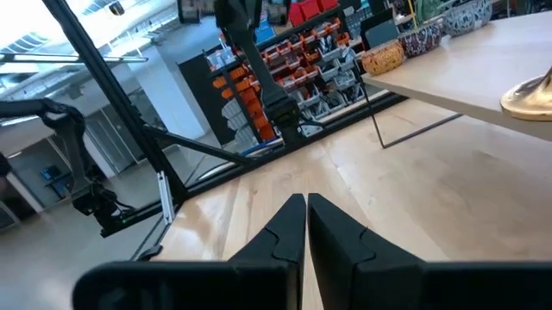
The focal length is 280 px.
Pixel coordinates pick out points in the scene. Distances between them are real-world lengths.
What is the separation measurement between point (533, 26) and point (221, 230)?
0.537 meters

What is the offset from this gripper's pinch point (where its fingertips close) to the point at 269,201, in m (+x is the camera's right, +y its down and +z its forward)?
(-0.026, 0.071, 0.446)

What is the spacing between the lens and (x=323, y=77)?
2285 millimetres

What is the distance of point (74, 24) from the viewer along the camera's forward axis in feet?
2.123

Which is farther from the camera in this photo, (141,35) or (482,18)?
(141,35)

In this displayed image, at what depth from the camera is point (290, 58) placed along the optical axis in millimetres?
2279

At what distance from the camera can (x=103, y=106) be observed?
474.2 centimetres

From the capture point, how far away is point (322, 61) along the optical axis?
2247 mm

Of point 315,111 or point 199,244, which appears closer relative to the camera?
point 199,244

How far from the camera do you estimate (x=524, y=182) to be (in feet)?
1.023

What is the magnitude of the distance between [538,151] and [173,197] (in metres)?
0.765

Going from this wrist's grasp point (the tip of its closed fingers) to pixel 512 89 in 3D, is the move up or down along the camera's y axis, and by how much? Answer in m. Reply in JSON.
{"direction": "up", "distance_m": 0.063}

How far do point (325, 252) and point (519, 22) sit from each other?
1.427ft

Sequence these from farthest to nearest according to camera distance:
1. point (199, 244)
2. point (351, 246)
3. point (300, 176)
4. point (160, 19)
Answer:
point (160, 19)
point (300, 176)
point (199, 244)
point (351, 246)

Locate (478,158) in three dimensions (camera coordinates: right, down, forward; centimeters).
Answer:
(28.0, 0.3, 38.5)

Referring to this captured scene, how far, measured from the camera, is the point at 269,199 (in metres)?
0.567

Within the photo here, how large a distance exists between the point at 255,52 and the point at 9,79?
15.883ft

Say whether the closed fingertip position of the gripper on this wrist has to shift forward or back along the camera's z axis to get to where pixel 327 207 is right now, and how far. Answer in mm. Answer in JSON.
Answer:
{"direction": "back", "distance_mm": 21}

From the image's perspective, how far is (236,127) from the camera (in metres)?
2.888

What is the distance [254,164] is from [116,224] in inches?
17.80

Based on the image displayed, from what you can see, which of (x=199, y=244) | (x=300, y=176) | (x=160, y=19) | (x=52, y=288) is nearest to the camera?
(x=199, y=244)

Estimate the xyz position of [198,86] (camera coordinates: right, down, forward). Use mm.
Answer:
(-1271, -1144, 4516)

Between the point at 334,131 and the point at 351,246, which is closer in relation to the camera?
the point at 351,246

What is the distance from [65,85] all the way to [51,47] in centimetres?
113.7

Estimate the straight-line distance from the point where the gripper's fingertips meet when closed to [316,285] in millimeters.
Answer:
245

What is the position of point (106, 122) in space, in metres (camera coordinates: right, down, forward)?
(-2.991, -0.602, 4.852)

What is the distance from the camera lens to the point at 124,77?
491.9 cm
